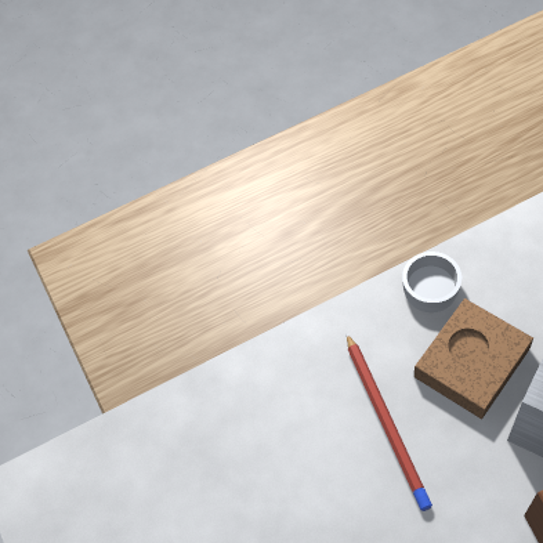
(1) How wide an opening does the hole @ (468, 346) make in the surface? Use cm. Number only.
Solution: 2.7
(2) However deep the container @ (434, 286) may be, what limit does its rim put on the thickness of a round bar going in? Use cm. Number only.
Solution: 3.4
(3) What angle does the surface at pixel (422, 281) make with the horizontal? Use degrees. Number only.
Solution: 0
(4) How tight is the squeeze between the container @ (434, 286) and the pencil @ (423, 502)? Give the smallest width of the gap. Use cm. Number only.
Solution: 4.8
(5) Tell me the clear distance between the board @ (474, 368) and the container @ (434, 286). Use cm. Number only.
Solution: 0.7
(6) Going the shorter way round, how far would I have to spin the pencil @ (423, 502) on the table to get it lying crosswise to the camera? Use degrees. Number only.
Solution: 70
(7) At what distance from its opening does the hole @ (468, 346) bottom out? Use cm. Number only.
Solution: 0.5
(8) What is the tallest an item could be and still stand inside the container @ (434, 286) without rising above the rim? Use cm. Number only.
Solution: 1.3
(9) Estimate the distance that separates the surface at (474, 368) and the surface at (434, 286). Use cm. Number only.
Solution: 7.3
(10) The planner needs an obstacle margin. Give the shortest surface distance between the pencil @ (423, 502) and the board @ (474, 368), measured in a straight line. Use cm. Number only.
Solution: 2.5
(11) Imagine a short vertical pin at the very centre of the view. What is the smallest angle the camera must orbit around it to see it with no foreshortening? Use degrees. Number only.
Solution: 59
